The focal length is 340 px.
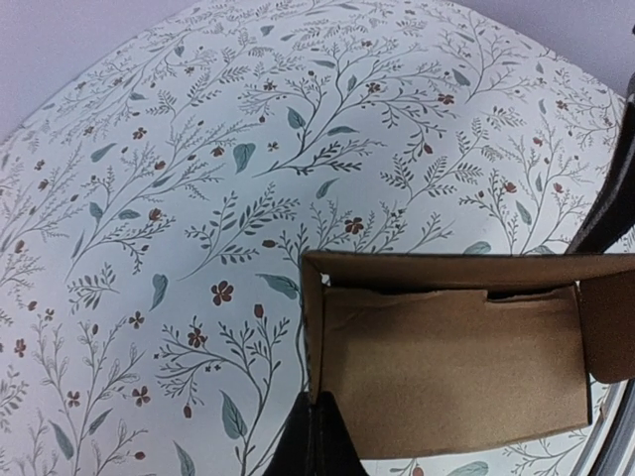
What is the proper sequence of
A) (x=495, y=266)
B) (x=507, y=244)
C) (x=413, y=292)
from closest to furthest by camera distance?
(x=495, y=266) → (x=413, y=292) → (x=507, y=244)

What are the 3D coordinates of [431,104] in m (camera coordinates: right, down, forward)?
(0.114, -0.126, 0.304)

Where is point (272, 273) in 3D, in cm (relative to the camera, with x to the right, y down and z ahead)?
(-2.9, 2.8, 22.8)

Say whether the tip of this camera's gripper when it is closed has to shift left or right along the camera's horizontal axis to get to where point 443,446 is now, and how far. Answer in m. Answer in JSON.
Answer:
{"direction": "right", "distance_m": 0.041}

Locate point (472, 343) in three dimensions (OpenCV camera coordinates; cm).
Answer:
(5.5, 3.8, 10.4)

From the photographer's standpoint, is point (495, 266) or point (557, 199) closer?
point (495, 266)

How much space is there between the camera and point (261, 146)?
283mm

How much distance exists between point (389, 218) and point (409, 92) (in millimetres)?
154

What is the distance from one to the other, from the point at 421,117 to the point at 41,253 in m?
0.380

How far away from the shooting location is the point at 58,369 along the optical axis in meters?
0.194

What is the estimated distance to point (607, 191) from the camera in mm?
86

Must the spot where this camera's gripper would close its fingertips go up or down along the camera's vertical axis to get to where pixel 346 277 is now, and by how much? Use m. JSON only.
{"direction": "up", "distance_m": 0.039}

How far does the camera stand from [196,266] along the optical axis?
233 mm

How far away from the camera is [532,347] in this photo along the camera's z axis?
3.98 inches

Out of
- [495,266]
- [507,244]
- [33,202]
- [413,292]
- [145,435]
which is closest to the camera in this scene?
[495,266]

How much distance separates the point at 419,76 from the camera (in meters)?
0.326

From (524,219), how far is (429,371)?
0.658 feet

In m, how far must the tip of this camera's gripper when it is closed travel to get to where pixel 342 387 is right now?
0.012

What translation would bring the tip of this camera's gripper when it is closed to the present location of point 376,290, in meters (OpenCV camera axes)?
(0.021, -0.033, 0.022)

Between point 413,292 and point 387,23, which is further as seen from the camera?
point 387,23

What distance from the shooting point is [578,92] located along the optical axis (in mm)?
326

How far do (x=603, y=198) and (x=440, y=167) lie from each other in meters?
0.186

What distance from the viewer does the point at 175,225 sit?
0.250 m

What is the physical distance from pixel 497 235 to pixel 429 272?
177 millimetres

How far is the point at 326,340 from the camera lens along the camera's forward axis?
0.353 feet

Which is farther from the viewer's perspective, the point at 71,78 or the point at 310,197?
the point at 71,78
